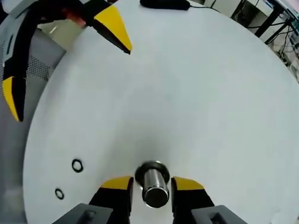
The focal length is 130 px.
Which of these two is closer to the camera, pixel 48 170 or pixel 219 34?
pixel 48 170

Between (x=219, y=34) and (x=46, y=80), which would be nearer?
(x=46, y=80)

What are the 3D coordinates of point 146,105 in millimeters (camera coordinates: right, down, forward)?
(-4, -7, 149)

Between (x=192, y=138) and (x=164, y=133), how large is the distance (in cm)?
3.5

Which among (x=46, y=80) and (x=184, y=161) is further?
(x=46, y=80)

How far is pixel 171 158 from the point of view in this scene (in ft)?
0.445

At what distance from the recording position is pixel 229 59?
17.2cm

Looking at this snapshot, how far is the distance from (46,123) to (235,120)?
0.908 ft

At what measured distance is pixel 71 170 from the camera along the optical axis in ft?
0.420

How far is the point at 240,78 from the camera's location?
164mm

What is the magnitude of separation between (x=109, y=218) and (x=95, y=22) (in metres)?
0.139

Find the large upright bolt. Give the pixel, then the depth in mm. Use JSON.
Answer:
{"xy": [155, 189], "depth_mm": 70}

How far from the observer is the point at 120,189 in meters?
0.076

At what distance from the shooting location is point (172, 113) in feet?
0.484

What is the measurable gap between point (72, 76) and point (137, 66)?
0.099m

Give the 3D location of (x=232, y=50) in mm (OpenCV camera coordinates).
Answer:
(154, -119, 178)

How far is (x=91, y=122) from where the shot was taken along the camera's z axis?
14.3cm

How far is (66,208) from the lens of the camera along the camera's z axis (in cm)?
11.3
